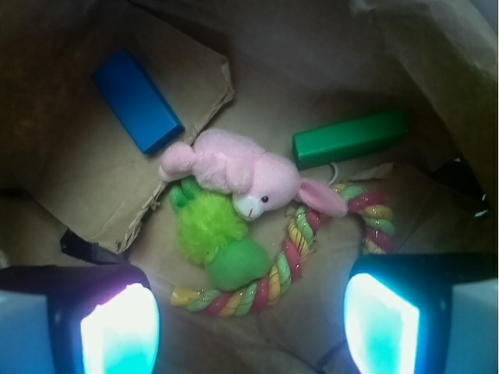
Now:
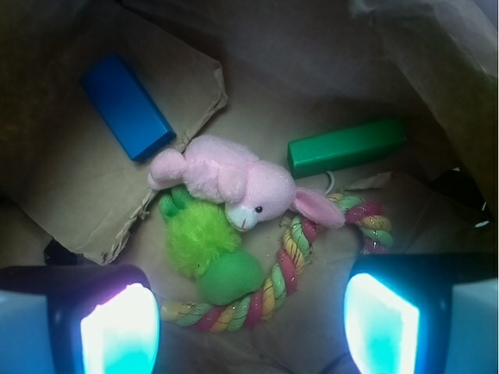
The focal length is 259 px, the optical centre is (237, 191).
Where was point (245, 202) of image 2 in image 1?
[252, 192]
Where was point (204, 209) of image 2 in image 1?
[213, 199]
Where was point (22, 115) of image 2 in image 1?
[36, 111]
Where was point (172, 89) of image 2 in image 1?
[180, 84]
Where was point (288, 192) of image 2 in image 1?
[292, 182]
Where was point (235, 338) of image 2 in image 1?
[242, 323]
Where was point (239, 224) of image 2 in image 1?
[246, 214]
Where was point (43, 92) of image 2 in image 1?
[55, 88]
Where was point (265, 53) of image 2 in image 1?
[270, 47]
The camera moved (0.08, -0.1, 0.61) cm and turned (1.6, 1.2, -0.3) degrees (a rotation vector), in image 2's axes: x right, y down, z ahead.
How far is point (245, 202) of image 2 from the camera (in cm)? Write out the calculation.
In image 1: (252, 192)
Lens distortion: small
Without the rotation = (252, 192) rotated by (-1.6, -1.2, 0.3) degrees = (247, 199)
Parallax in y = 199 − 202 = -3 px, too small to triangulate
Depth by eye ≈ 12.6 cm
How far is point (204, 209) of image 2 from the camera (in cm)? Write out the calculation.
In image 1: (213, 199)
Lens distortion: small
Without the rotation = (213, 199) rotated by (-1.6, -1.2, 0.3) degrees = (207, 206)
Parallax in x = 207 − 204 = 3 px, too small to triangulate
Depth by eye ≈ 13.7 cm
